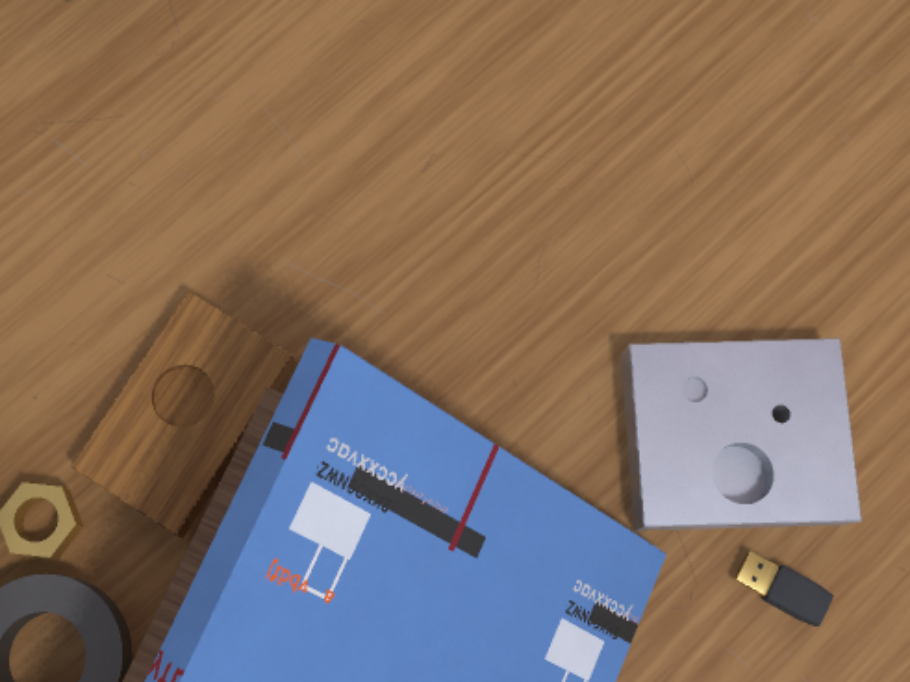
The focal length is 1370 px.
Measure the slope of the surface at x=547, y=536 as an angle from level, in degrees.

44

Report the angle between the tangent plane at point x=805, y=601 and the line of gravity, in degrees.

89

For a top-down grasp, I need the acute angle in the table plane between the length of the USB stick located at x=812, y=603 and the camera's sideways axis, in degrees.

29

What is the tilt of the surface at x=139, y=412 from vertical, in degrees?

90

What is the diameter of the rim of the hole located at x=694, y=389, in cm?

1.0

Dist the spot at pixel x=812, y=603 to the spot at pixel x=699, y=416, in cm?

7.8

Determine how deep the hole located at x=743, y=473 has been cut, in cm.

1.1

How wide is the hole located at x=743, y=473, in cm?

2.2

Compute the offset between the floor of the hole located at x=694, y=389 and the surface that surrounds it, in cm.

0.3

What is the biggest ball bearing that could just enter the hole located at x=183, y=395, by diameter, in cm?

2.3

